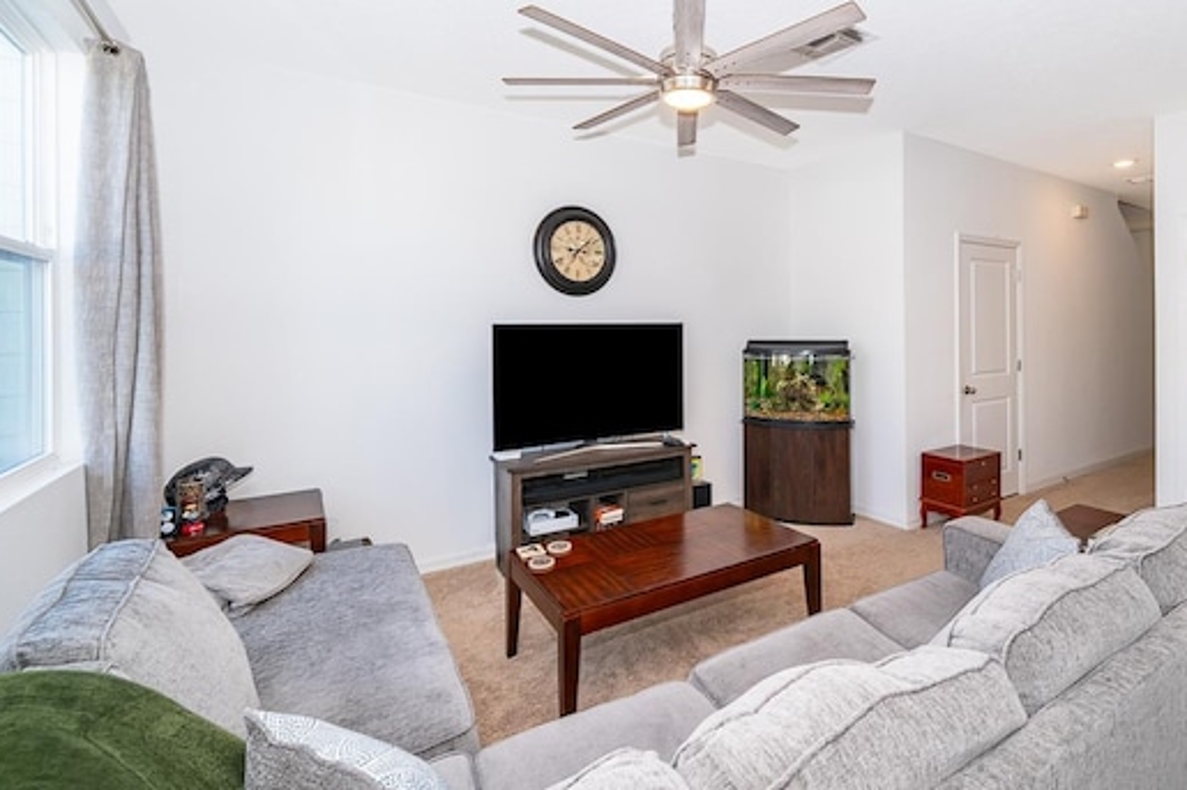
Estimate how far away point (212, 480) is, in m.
2.662
